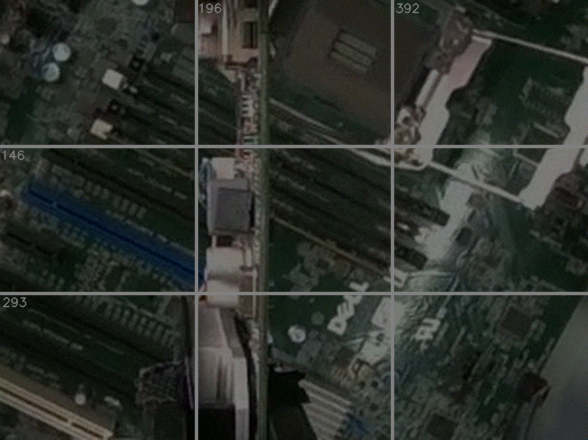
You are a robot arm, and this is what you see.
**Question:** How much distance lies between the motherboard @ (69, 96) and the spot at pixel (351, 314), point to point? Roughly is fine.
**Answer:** Approx. 0.15 m

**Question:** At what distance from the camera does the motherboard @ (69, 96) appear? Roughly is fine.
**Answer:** Approx. 0.31 m

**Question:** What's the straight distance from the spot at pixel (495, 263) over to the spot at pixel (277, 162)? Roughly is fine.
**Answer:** Approx. 0.11 m

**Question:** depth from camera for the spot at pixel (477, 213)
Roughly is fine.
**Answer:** Approx. 0.35 m

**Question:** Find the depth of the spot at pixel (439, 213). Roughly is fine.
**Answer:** Approx. 0.34 m

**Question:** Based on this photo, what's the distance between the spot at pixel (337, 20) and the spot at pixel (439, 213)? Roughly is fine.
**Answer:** Approx. 0.09 m

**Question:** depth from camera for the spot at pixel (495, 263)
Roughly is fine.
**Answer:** Approx. 0.35 m

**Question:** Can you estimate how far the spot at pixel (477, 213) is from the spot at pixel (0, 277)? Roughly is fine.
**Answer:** Approx. 0.21 m

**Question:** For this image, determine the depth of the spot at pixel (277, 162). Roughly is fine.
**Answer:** Approx. 0.33 m

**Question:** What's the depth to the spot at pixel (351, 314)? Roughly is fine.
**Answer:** Approx. 0.34 m

